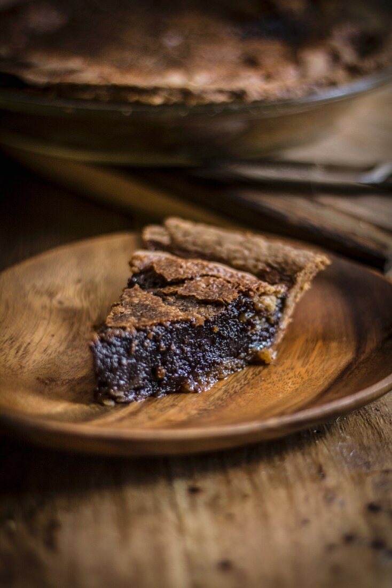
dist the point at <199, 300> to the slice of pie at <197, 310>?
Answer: It's about 6 millimeters.
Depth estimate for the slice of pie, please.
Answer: It's roughly 387 millimeters from the lens.
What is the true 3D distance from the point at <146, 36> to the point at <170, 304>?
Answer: Straight line: 242 millimeters.
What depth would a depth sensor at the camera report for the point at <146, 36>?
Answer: Looks like 566 millimeters.
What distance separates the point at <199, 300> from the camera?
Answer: That's 391 millimeters.
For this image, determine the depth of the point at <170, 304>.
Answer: Estimated at 389 millimeters.
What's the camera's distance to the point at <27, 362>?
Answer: Depth: 384 millimeters.
